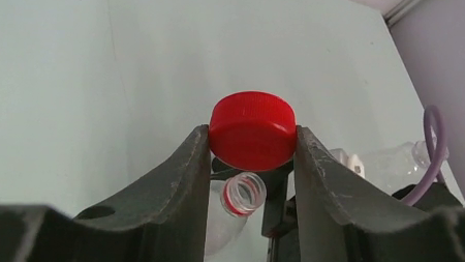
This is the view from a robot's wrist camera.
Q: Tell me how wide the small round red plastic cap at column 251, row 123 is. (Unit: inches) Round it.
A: About 1 in.
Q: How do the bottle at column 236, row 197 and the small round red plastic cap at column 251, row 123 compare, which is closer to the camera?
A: The small round red plastic cap, by the look of it.
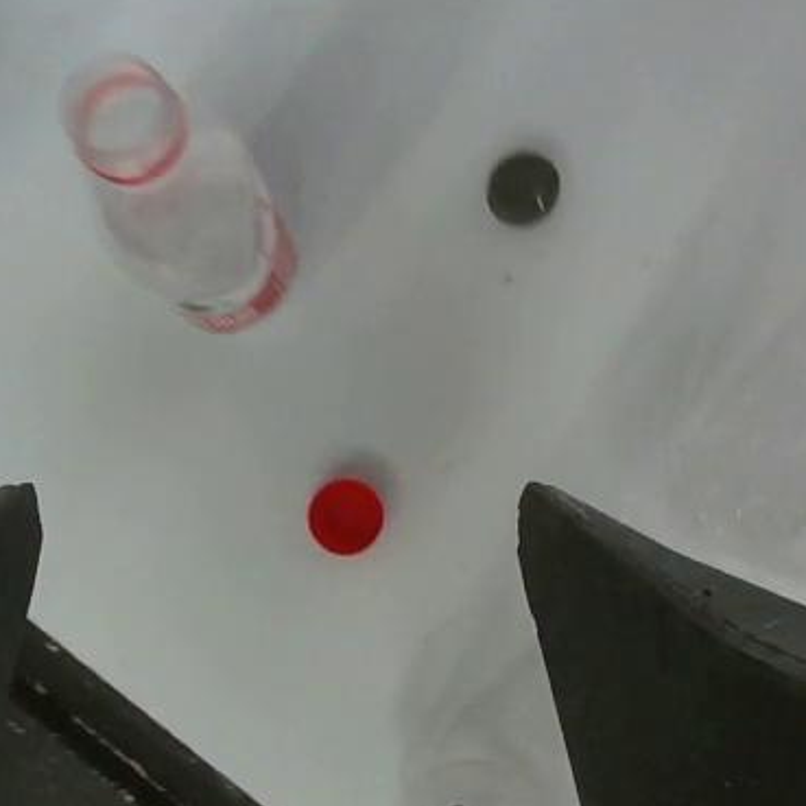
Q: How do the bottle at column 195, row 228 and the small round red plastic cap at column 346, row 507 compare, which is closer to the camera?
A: The bottle, by the look of it.
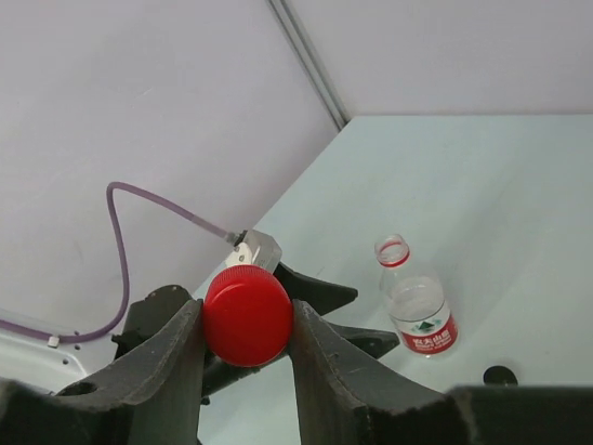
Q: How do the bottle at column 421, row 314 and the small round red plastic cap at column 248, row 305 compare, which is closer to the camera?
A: The small round red plastic cap, by the look of it.
